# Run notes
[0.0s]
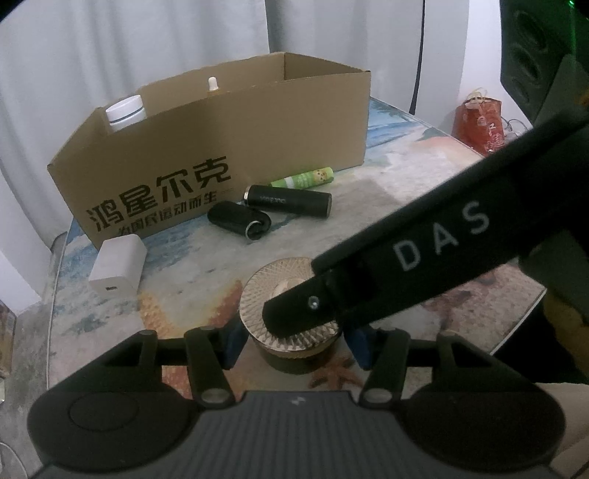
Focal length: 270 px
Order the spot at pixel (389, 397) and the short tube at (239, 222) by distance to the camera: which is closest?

the spot at pixel (389, 397)

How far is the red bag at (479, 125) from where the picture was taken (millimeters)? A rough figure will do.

around 969 mm

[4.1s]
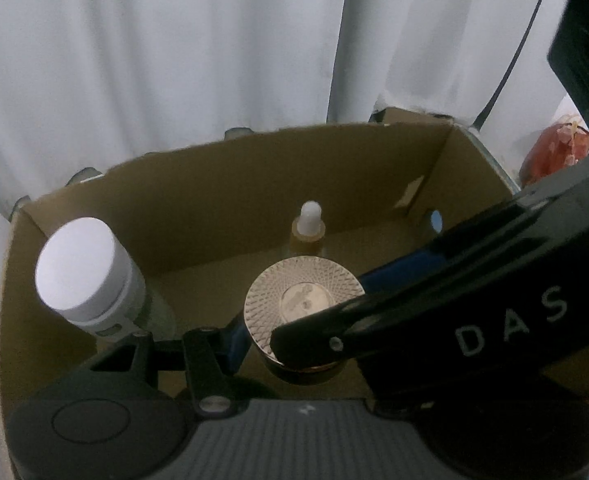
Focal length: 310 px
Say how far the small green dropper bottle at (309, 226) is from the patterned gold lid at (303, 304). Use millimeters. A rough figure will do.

around 46 mm

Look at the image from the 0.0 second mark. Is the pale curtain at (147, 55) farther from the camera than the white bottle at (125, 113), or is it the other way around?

the pale curtain

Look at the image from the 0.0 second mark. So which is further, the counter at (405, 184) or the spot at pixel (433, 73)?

the spot at pixel (433, 73)

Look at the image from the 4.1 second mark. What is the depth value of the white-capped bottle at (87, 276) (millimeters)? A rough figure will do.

around 113 mm

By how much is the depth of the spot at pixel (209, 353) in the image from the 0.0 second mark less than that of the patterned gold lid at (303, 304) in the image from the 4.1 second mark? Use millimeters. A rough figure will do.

47 mm

